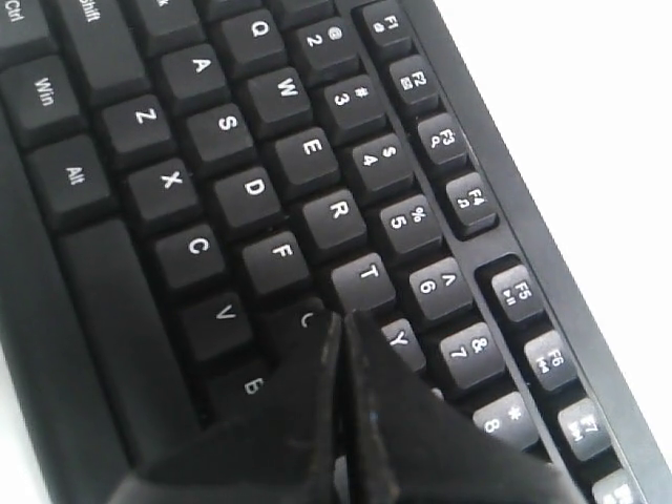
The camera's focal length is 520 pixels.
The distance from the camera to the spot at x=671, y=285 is 17 centimetres.
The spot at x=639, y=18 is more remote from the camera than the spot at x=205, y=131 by 6 centimetres.
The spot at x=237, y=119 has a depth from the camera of 14 centimetres.
